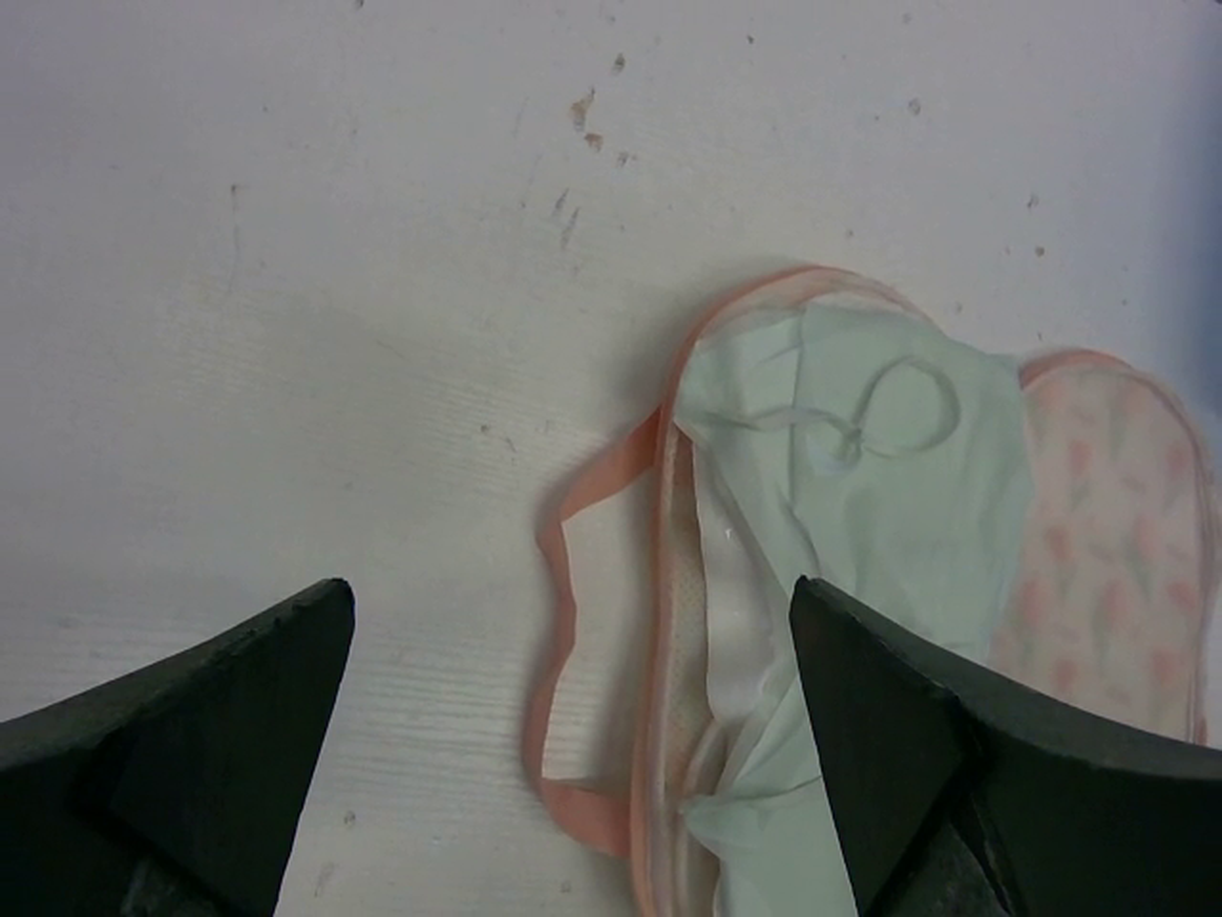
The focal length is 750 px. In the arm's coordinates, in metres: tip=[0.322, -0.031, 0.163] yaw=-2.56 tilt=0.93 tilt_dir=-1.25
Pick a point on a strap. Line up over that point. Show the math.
Strap: pixel (554, 650)
Where the gripper would land: (467, 543)
Gap right in the picture ≈ 0.035 m
Gap up in the picture ≈ -0.043 m
Picture right, in the arm's axes = (cos(yaw), sin(yaw)) = (cos(-2.56), sin(-2.56)) = (-0.836, -0.549)
Picture up, in the arm's axes = (-sin(yaw), cos(yaw)) = (0.549, -0.836)
Move = gap right · picture right + gap up · picture up = 0.035 · (-0.836, -0.549) + (-0.043) · (0.549, -0.836) = (-0.053, 0.017) m
New position = tip + move = (0.322, -0.031) + (-0.053, 0.017) = (0.269, -0.014) m
Length of the move = √((-0.053)² + 0.017²) = 0.056 m
Lined up before moving (within 0.02 m)? 0.056 ≥ 0.02, so no
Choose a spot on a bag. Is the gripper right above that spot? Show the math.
Bag: pixel (1117, 516)
Where the gripper would land: (467, 543)
Gap right in the picture ≈ 0.369 m
Gap up in the picture ≈ 0.010 m
Picture right, in the arm's axes = (cos(yaw), sin(yaw)) = (cos(-2.56), sin(-2.56)) = (-0.836, -0.549)
Picture up, in the arm's axes = (-sin(yaw), cos(yaw)) = (0.549, -0.836)
Move = gap right · picture right + gap up · picture up = 0.369 · (-0.836, -0.549) + 0.010 · (0.549, -0.836) = (-0.303, -0.211) m
New position = tip + move = (0.322, -0.031) + (-0.303, -0.211) = (0.019, -0.242) m
Length of the move = √((-0.303)² + (-0.211)²) = 0.369 m
Lined up (within 0.02 m)? 0.369 ≥ 0.02, so no
